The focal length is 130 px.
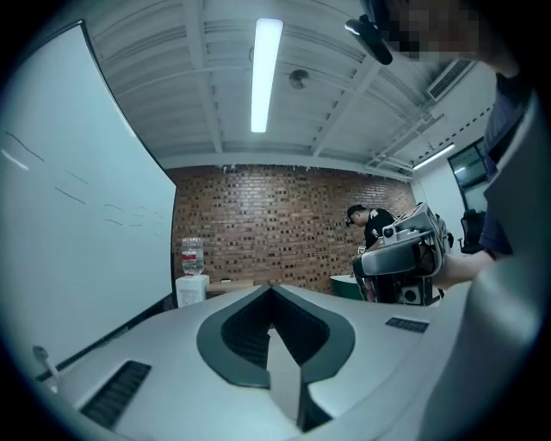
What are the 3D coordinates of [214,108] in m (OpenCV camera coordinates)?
(-0.676, -1.314, 1.240)

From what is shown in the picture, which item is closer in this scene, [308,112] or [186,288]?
[186,288]

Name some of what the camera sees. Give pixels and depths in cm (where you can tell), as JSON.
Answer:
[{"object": "water dispenser", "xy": [192, 278]}, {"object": "brick wall", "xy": [275, 232], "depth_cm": 174.8}]

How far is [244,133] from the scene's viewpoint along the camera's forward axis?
1804mm

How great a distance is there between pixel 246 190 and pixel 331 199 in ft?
4.514

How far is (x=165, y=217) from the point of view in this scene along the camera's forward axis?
0.761 m

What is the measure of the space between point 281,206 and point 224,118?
1.480 metres

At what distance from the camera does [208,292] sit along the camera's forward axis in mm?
1164

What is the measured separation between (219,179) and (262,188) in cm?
63.2

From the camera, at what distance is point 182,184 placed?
1.678 meters

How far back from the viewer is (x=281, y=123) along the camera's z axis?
1678 millimetres

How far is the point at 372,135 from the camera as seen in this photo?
1.779m

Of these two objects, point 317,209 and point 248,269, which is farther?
point 317,209

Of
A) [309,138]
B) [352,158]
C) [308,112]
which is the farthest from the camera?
[352,158]

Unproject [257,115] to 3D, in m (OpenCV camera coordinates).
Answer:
(-0.130, -1.036, 1.147)

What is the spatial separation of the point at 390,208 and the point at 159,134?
455.9cm

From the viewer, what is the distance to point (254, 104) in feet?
3.334

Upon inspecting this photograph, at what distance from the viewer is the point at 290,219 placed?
183.0 centimetres
